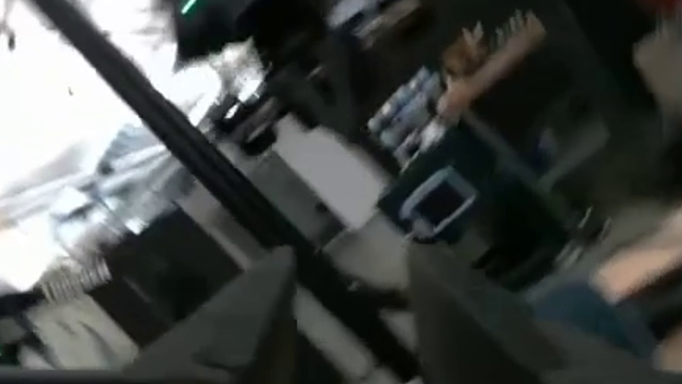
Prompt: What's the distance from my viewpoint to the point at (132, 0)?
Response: About 11.1 feet.

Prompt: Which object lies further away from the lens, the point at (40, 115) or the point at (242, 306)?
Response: The point at (40, 115), I'd say.

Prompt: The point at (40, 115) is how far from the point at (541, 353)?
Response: Around 12.2 feet.

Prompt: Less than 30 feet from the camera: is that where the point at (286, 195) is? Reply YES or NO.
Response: YES

